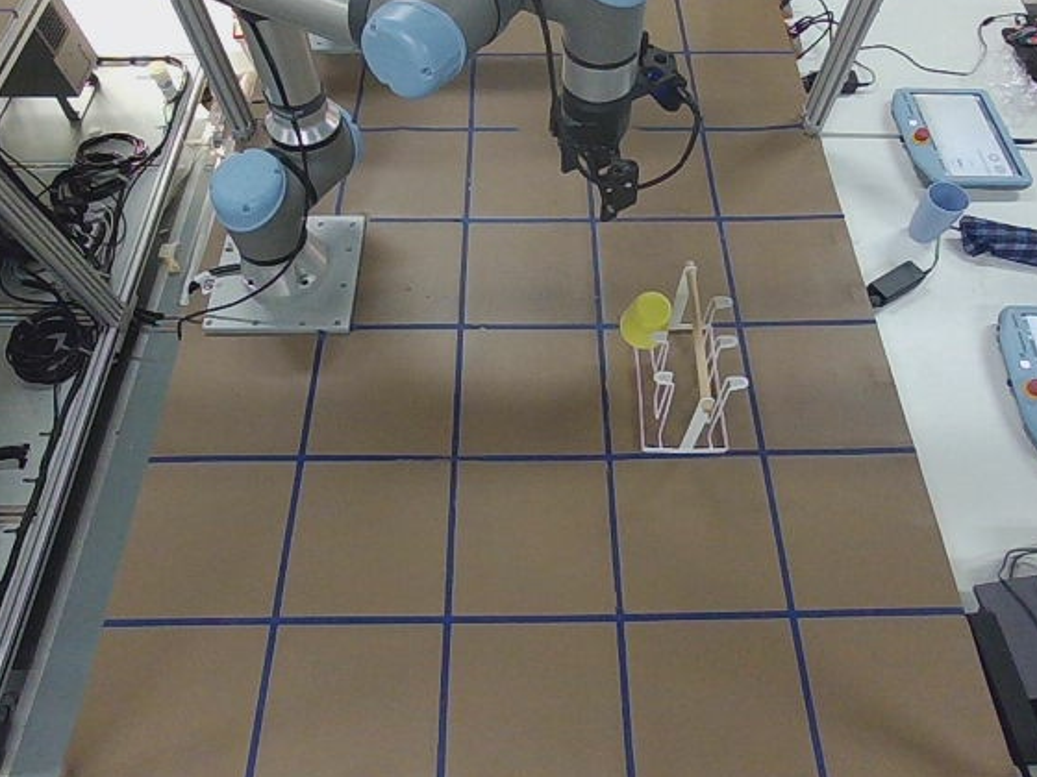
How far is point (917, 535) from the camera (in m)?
1.00
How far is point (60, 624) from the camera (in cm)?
170.6
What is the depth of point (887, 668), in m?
0.91
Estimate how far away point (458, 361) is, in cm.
114.7
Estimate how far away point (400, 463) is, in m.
1.06
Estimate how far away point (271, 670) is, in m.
0.92
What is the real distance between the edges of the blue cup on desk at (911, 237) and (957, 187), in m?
0.12
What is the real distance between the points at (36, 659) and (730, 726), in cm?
169.3
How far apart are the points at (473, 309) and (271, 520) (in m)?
0.47
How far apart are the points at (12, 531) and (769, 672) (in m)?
1.75
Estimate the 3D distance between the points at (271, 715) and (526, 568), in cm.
38.1
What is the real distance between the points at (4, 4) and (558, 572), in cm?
179.9
